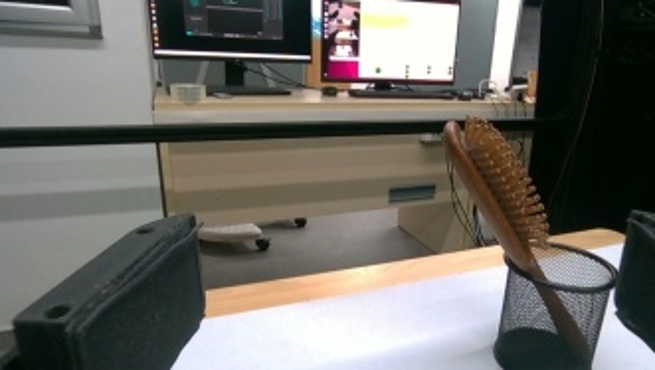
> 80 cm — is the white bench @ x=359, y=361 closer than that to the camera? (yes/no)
yes
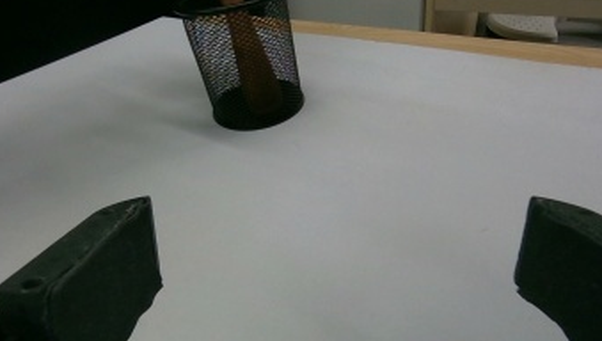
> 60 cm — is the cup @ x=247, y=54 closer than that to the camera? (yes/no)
yes
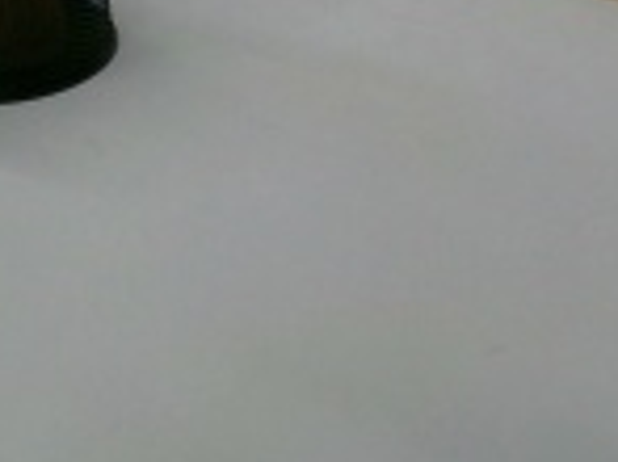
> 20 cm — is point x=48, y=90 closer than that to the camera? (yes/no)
no
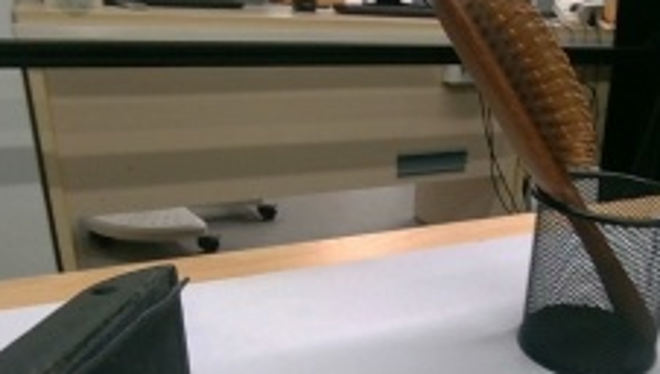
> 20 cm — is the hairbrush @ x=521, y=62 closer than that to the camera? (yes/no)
no
